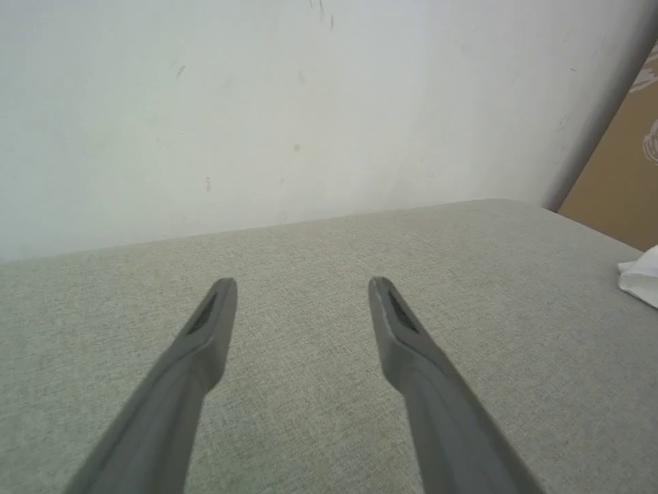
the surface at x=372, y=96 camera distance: 19.6 inches.
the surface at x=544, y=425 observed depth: 7.3 inches.
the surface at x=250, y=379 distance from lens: 6.9 inches.
